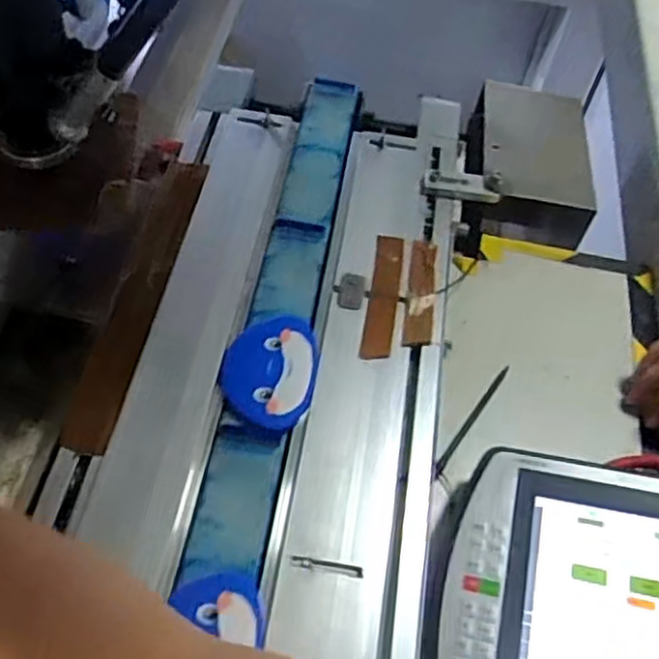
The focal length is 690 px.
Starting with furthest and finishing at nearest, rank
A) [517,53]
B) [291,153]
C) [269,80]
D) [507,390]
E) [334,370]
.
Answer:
[269,80] → [517,53] → [291,153] → [507,390] → [334,370]

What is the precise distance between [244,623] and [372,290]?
272 millimetres

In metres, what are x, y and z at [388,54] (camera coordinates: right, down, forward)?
(0.113, -0.524, 1.321)

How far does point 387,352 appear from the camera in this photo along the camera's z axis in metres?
0.53

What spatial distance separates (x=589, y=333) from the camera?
0.60 meters

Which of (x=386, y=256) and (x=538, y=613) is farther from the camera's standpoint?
(x=386, y=256)

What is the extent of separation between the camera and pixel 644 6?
2.670 ft

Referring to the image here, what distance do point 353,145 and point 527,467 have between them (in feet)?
1.12

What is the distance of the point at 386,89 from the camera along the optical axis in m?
1.40

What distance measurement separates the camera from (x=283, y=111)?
676 mm

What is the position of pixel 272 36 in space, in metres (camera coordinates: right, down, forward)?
(-0.108, -0.552, 1.304)

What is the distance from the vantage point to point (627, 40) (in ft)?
2.52

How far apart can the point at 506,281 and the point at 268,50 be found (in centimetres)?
90.3

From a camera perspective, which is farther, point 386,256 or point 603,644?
point 386,256

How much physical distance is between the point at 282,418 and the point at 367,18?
0.99m

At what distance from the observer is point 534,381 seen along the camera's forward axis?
0.58m

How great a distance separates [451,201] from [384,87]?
0.85 m

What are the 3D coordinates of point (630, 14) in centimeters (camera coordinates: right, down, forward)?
(34.8, -36.4, 80.1)

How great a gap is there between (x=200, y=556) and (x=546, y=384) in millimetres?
315

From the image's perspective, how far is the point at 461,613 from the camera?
42.7 centimetres

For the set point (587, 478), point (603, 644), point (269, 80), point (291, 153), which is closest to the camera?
point (603, 644)

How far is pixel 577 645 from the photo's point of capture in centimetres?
41.0

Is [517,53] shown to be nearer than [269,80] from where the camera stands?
Yes
